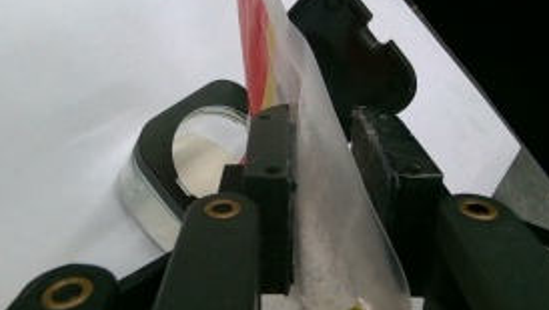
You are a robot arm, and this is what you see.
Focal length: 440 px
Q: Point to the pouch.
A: [325, 197]
